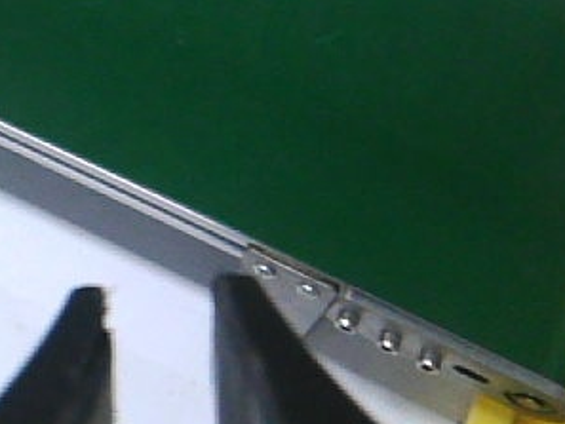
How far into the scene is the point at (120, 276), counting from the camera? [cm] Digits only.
37.5

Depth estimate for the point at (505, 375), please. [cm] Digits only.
31.6

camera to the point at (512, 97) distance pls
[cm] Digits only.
35.3

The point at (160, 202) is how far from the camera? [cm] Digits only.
31.9

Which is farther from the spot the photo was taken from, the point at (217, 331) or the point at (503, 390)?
point at (503, 390)

